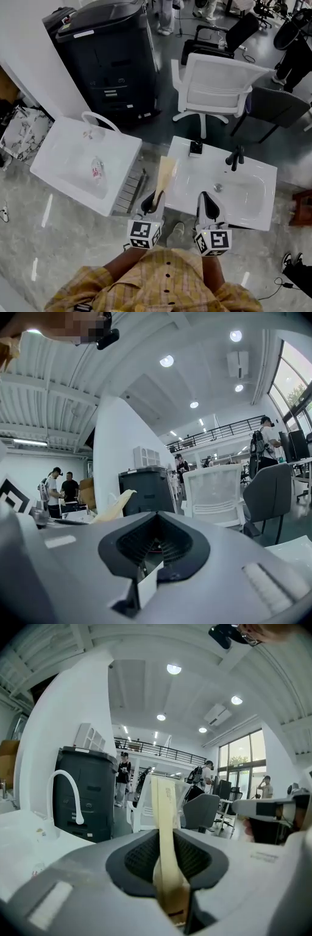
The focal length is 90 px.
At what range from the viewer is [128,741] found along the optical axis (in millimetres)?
5322

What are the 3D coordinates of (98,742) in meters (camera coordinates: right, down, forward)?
(-1.488, -0.978, 2.113)

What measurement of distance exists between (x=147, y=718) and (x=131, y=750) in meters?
2.071

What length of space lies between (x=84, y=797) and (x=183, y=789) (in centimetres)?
84.6

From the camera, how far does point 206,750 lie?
531.0 cm

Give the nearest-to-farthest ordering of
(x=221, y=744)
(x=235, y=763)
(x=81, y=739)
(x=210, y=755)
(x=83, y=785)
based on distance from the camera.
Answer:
(x=83, y=785), (x=81, y=739), (x=235, y=763), (x=221, y=744), (x=210, y=755)

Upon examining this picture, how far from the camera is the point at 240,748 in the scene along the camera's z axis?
10.984 feet

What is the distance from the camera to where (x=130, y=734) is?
5573mm

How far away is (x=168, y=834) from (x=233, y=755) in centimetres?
550.6

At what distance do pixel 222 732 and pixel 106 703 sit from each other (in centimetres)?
503.6

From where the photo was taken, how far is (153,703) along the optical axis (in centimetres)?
403.7

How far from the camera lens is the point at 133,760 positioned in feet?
16.952

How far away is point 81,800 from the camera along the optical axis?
0.626 meters

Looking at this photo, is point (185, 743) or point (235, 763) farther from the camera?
point (185, 743)

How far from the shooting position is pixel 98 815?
27.46 inches

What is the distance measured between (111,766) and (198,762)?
553.0 centimetres

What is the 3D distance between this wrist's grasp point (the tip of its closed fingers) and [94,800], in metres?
0.787

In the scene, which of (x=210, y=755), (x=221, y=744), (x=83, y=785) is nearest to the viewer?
(x=83, y=785)

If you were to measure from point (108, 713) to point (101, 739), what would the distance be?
1039mm

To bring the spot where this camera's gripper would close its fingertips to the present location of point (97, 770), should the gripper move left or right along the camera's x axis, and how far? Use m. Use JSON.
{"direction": "left", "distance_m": 0.501}

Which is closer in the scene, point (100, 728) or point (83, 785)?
point (83, 785)

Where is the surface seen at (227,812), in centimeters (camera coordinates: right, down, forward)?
(150.6, 68.9, 157.3)

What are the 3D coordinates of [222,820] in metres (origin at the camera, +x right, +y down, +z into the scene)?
(1.303, 0.809, 1.465)

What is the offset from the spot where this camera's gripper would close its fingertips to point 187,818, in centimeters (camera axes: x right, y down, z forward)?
(28.9, 32.1, 71.5)

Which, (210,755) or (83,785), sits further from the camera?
(210,755)

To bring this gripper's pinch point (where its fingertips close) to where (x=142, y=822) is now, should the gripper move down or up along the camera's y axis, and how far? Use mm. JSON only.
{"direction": "down", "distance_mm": 293}

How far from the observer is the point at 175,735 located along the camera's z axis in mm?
5245
